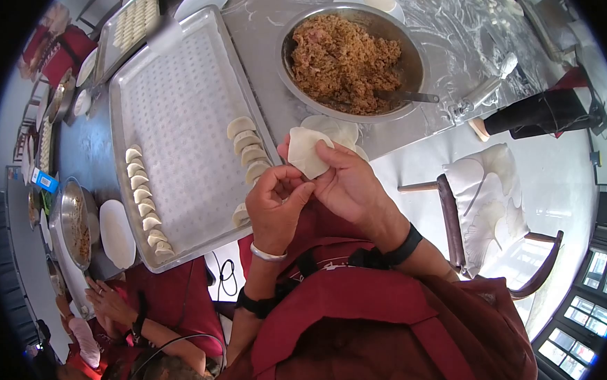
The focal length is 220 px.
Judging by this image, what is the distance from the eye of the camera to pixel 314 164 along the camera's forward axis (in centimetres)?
28.0

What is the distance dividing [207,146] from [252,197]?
0.224 meters

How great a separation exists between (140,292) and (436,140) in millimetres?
1481

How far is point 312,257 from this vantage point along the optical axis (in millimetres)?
365

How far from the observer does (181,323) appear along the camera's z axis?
45.8 centimetres

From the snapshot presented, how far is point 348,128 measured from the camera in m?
0.394

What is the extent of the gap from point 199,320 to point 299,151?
1.841ft

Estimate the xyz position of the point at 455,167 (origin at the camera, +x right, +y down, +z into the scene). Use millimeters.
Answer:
(470, -73, 539)

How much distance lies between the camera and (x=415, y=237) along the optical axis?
0.864ft

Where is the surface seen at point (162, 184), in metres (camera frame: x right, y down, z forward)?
(-0.328, -0.016, 0.420)

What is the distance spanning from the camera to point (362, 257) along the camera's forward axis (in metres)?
0.288

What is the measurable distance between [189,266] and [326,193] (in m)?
0.516

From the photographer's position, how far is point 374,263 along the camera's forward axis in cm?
28.2

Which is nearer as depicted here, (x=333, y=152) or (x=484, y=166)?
(x=333, y=152)

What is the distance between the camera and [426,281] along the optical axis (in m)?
0.234

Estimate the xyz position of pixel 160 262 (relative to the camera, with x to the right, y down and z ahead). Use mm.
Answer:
(-343, 167, 407)

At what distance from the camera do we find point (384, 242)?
266 mm

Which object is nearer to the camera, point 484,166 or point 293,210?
point 293,210

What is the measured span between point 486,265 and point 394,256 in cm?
51.7

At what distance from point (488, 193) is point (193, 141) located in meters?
0.834
